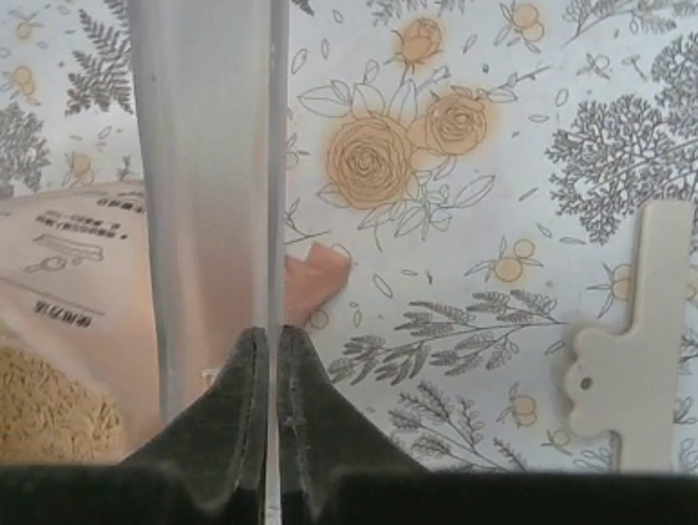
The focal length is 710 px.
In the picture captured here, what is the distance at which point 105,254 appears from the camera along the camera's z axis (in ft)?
0.641

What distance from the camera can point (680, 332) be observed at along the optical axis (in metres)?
0.294

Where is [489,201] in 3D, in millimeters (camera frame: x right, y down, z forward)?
(60, -26, 314)

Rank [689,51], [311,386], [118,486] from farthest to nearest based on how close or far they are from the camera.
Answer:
[689,51] > [311,386] > [118,486]

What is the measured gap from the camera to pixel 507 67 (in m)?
0.307

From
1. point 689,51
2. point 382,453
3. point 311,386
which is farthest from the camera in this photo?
point 689,51

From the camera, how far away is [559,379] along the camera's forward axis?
12.39 inches

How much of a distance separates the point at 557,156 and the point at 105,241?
19.2 cm

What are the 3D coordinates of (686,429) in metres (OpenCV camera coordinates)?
(0.137, 0.069, 0.304)

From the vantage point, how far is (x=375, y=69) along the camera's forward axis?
1.051 feet

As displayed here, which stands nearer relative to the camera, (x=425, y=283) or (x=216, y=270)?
(x=216, y=270)

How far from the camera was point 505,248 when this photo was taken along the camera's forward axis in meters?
0.314

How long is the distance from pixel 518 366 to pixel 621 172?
0.092 m

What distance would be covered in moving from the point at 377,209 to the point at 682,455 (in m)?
0.163

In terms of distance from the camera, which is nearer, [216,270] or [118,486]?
[118,486]

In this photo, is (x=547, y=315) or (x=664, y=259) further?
(x=547, y=315)

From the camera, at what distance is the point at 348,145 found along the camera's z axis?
0.326 m

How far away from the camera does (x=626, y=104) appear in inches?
11.72

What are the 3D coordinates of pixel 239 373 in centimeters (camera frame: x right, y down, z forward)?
(-1.8, 1.8, 11.3)

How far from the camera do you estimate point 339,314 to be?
336mm

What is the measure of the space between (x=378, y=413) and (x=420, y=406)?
20 mm

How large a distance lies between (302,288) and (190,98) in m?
0.217

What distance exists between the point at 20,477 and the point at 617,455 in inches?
12.22
